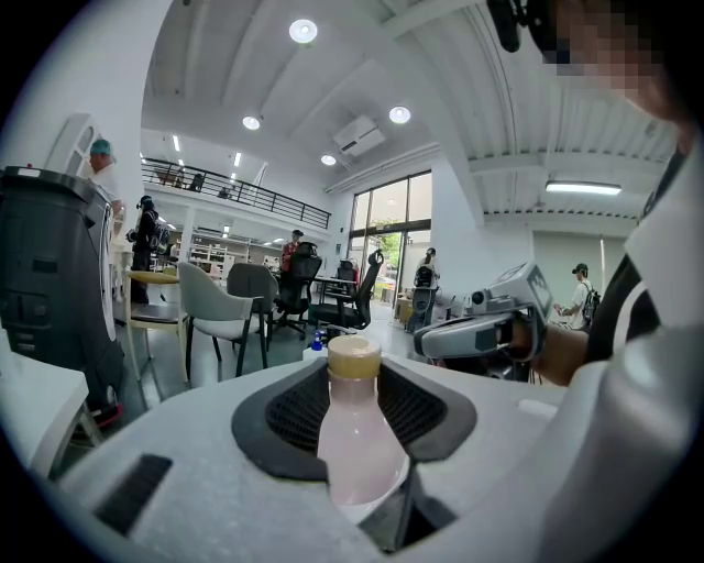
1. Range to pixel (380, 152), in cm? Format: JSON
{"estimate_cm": 491.4}
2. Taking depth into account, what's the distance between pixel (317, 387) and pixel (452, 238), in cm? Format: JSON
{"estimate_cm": 455.4}
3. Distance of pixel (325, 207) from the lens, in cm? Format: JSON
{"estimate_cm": 702.7}
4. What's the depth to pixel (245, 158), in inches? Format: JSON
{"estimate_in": 183.0}
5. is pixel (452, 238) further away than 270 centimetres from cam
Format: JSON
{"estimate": true}
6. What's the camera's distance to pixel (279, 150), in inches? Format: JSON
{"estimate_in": 198.8}
